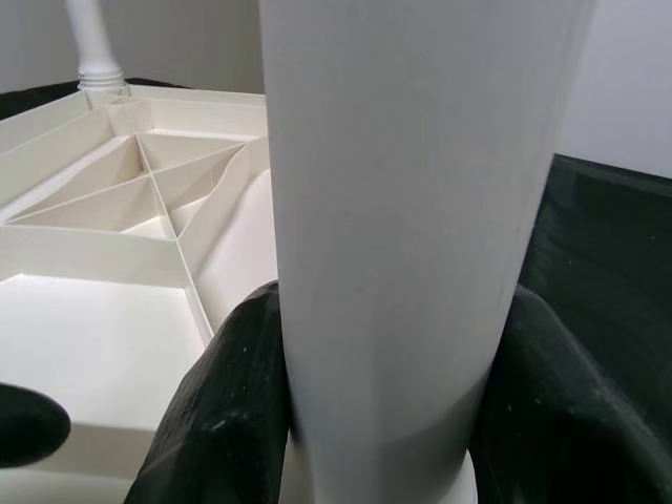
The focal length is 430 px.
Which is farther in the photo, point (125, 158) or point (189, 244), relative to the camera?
point (125, 158)

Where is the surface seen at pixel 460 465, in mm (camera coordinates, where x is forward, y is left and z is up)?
(70, -21, -36)

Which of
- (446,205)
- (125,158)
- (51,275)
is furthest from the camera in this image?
(125,158)

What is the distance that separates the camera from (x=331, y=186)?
0.053m

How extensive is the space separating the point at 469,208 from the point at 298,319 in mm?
28

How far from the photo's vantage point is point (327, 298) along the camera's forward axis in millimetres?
56

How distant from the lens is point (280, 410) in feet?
0.209

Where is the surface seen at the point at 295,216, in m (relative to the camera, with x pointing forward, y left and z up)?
(0.056, 0.005, 0.004)

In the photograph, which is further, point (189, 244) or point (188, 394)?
point (189, 244)

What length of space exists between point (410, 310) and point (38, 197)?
324 millimetres

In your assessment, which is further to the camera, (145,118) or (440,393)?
(145,118)

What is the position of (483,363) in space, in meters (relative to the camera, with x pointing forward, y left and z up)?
(0.061, -0.021, -0.017)

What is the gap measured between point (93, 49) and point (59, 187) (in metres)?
0.247

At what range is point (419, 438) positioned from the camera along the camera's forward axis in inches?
2.45

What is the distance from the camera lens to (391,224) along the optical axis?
52mm

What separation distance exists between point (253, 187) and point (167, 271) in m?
0.130

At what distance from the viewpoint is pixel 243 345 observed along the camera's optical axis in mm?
63

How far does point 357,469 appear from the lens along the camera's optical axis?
0.066 metres

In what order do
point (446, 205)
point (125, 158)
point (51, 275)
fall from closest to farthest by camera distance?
point (446, 205), point (51, 275), point (125, 158)

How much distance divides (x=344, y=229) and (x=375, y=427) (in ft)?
0.099

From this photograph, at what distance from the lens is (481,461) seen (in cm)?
6.5

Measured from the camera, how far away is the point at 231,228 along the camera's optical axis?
0.949 feet
